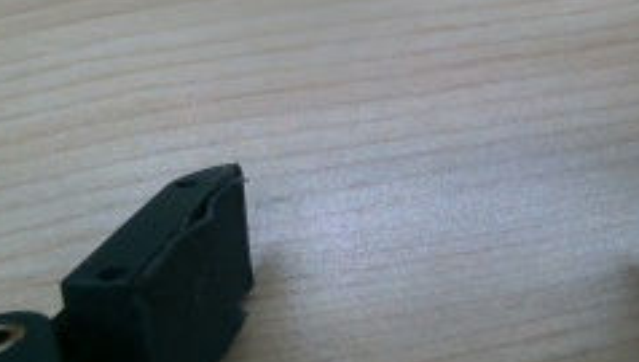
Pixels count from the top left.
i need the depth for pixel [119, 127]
Approx. 12.7cm.
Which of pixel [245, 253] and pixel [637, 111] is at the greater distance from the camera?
Pixel [637, 111].
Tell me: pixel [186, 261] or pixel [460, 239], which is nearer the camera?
Pixel [186, 261].
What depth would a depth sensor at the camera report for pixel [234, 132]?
Approx. 12.3cm.
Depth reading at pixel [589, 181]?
Approx. 10.7cm.
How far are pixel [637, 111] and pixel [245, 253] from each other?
Approx. 8.4cm.
